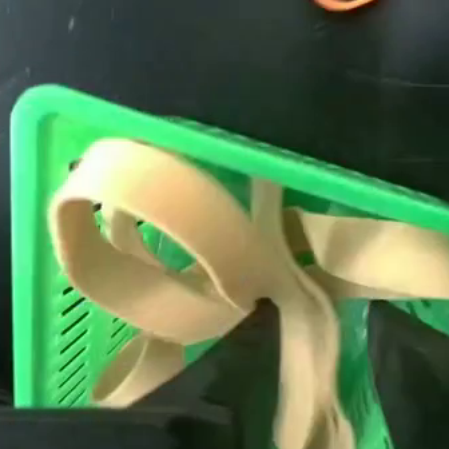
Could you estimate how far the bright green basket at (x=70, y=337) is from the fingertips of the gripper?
Approx. 7.0 centimeters.
